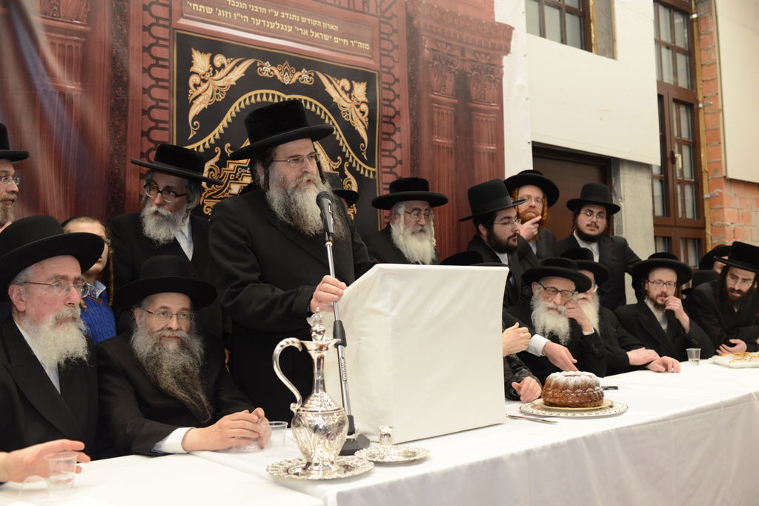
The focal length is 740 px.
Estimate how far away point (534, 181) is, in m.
4.292
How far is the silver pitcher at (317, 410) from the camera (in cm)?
181.0
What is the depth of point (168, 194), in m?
2.549
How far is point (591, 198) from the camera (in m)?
4.254
